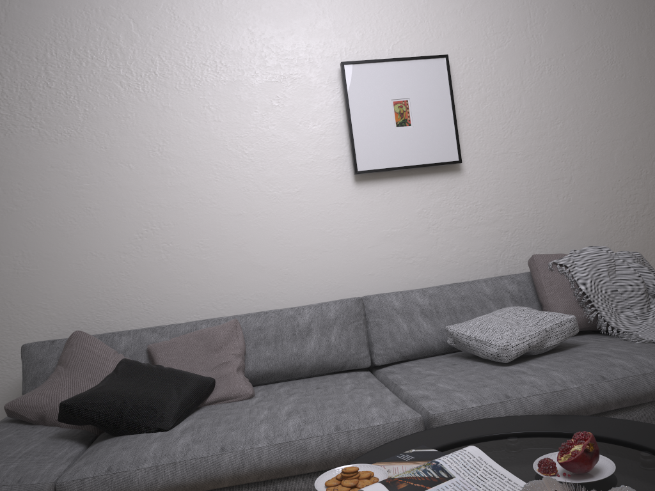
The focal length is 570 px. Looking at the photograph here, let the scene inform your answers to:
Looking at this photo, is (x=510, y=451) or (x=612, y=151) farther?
(x=612, y=151)

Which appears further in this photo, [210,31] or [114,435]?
[210,31]

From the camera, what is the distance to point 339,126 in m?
2.93

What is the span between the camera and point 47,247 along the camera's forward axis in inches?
105

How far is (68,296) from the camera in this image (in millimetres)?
2684

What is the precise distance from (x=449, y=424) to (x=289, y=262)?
1.45 meters

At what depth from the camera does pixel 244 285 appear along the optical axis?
9.28 feet

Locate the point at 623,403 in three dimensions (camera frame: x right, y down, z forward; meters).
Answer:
(0.92, 0.53, 1.89)

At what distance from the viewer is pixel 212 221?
2808 millimetres

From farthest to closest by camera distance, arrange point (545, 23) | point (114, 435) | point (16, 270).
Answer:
point (545, 23) > point (16, 270) > point (114, 435)

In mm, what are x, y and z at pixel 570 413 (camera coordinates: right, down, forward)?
(722, 547, 1853)

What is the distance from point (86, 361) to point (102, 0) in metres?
1.73

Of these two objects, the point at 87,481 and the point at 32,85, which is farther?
the point at 32,85

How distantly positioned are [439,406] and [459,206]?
4.70 ft

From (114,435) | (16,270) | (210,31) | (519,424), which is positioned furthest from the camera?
(210,31)

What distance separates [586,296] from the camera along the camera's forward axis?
2.57m

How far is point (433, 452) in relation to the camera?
1.41 metres

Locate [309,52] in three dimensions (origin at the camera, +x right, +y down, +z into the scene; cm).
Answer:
(-21, -100, 292)

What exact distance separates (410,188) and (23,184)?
1.88 m

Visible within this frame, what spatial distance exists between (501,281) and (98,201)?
6.50 feet

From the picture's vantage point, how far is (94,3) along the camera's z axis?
2.74 m

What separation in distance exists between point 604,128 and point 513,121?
1.80 ft

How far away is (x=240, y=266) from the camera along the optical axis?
2.83 m
